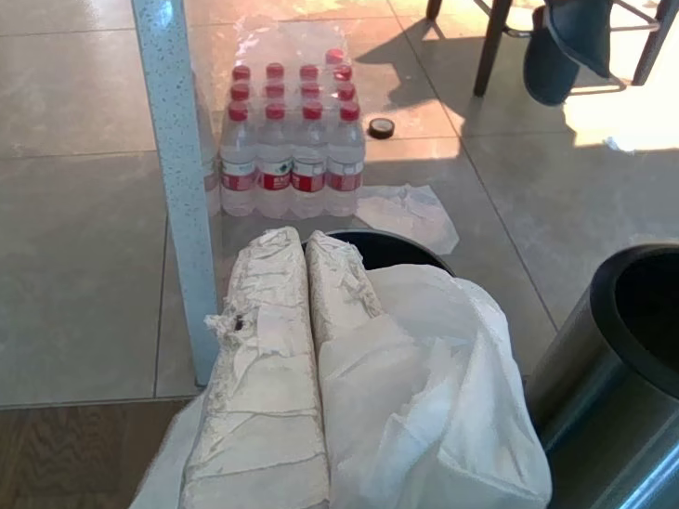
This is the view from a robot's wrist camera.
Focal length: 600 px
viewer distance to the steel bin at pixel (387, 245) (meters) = 0.67
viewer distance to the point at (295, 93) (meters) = 1.07
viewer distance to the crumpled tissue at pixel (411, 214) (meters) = 1.17
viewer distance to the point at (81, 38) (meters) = 1.63
